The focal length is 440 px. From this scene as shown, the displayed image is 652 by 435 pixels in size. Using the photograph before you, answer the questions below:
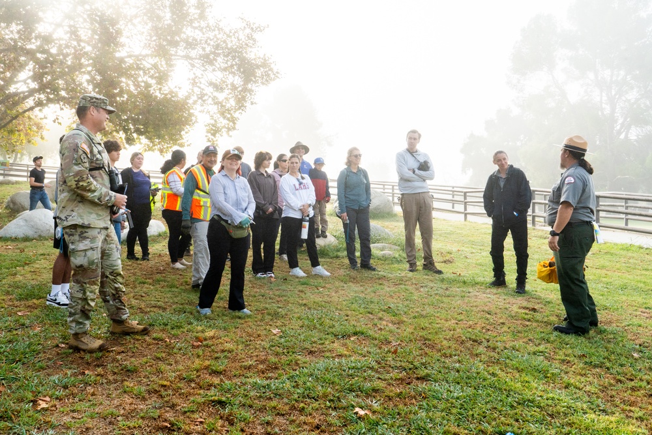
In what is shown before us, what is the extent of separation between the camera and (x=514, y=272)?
25.9 ft

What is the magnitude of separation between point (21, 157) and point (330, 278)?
48.3 m

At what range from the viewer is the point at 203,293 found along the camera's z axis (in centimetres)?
501

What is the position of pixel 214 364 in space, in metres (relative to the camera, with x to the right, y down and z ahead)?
(-0.95, 1.25, 3.73)

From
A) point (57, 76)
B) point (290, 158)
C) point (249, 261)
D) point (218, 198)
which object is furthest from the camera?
point (57, 76)

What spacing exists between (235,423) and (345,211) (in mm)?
5199

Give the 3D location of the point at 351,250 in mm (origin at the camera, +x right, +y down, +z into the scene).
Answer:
(455, 591, 7961)

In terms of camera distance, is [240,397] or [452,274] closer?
[240,397]

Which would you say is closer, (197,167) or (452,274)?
(197,167)

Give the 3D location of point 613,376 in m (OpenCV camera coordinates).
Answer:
(2.44, 1.35, 3.73)

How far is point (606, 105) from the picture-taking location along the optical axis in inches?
1359

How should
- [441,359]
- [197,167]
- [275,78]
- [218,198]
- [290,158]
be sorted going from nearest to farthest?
1. [441,359]
2. [218,198]
3. [197,167]
4. [290,158]
5. [275,78]

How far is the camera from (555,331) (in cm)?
465

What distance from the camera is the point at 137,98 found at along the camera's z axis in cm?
1230

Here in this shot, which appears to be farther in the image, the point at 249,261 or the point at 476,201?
the point at 476,201

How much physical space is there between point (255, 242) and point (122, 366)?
11.8 feet

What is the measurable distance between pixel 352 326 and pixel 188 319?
180 centimetres

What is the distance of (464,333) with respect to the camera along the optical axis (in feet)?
15.1

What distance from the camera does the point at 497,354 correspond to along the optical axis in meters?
4.09

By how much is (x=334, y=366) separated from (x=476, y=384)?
3.81 feet

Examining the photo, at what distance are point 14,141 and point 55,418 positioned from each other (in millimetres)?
15963

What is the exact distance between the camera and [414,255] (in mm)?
7840

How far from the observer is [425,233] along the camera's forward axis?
25.4ft
